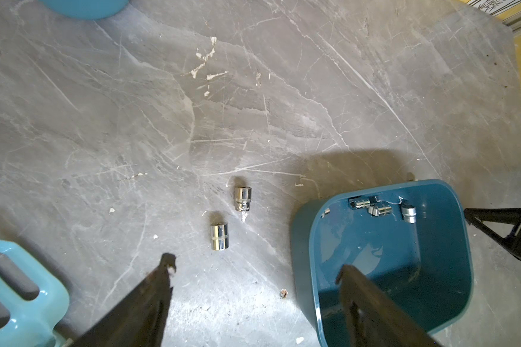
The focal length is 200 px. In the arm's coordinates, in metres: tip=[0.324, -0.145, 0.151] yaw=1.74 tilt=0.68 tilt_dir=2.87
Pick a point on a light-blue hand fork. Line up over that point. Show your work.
Light-blue hand fork: pixel (35, 315)
Spot straight below the gripper: (214, 230)
Offset right in the picture ≈ -0.150 m
Offset up in the picture ≈ -0.060 m
Picture right, in the arm's axes = (cos(yaw), sin(yaw)) = (cos(1.74), sin(1.74)) = (-0.168, 0.986)
Picture up, in the arm's axes = (-sin(yaw), cos(yaw)) = (-0.986, -0.168)
Move = offset right × picture right + offset up × picture up = -0.150 × (-0.168, 0.986) + (-0.060) × (-0.986, -0.168) = (0.084, -0.138) m
Target = tip + move = (0.324, -0.145) + (0.084, -0.138) = (0.408, -0.283) m
Distance to move = √(0.084² + (-0.138)²) = 0.162 m
Lined up before the move (within 0.02 m)? 0.162 ≥ 0.02, so no
